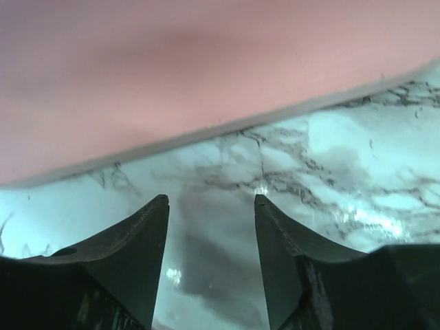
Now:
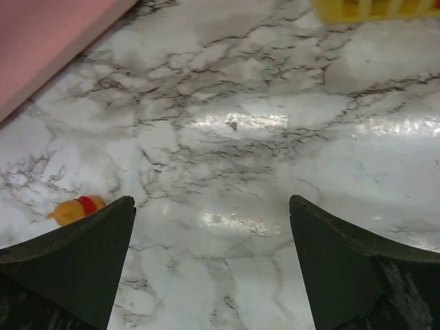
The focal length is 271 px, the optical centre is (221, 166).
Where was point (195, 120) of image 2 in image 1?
out of view
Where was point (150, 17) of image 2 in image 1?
[394, 110]
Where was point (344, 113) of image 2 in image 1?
out of view
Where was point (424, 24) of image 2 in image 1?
out of view
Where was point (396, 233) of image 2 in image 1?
out of view
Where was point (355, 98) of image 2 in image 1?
out of view
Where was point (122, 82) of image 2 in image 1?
[316, 192]
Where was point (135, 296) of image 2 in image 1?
out of view
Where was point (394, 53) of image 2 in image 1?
out of view
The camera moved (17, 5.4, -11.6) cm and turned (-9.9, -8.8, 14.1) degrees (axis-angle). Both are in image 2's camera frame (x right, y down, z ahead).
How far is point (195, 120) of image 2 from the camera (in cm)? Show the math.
Match in image 1: out of view, so can't triangulate
Depth ≈ 23.3 cm
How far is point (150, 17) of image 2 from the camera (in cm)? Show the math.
Match in image 1: (394, 110)
Lens distortion: small
Without the rotation = (394, 110) rotated by (9.9, 8.8, -14.1) degrees = (445, -7)
Shift in x = 445 − 150 = 295 px
Pixels from centre = 445 − 221 = 224 px
Depth = (focal length × move right − pixels from centre × move ahead) ÷ shift = (271 × 17 − 224 × (-11.6)) ÷ 295 = (4607 − (-2598.4)) ÷ 295 = 7205.4 ÷ 295 = 24.4 cm
